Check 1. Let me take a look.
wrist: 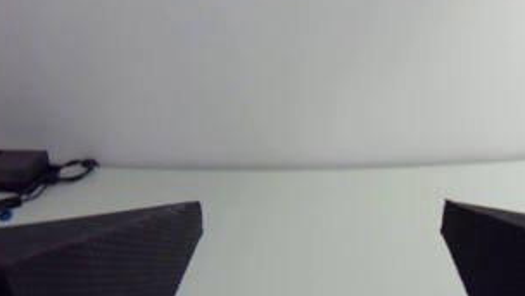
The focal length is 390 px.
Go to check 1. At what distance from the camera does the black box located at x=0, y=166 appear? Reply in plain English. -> About 71.0 centimeters from the camera.
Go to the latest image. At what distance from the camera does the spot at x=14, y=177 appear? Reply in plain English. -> The camera is 70.3 centimeters from the spot at x=14, y=177.
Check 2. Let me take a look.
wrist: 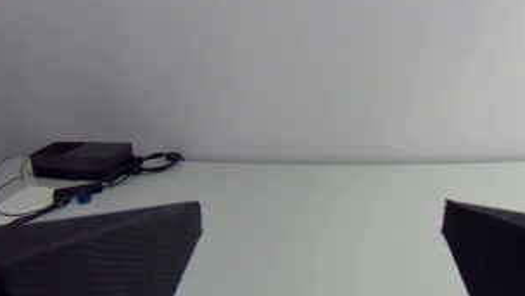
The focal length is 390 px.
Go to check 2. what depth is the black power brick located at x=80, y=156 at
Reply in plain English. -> Around 80.0 centimeters.
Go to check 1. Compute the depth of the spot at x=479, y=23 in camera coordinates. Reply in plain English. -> Maybe 70.3 centimeters.
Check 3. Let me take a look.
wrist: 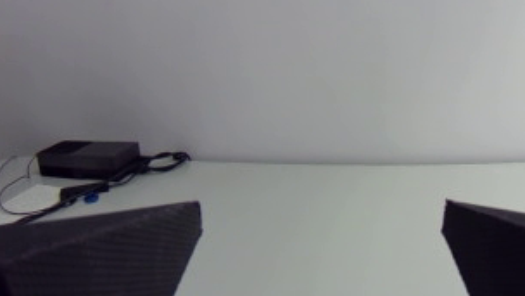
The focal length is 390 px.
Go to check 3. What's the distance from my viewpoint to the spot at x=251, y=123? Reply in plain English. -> 85.3 centimeters.
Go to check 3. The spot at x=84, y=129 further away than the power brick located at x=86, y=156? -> Yes
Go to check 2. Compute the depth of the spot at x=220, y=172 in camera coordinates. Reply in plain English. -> Close to 83.3 centimeters.
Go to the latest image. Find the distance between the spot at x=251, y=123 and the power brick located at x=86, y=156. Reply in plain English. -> Close to 37.3 centimeters.
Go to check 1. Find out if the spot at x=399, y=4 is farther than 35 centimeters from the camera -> Yes
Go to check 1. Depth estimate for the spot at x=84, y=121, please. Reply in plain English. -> Around 82.8 centimeters.
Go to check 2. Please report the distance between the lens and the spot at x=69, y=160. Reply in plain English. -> Depth: 80.2 centimeters.
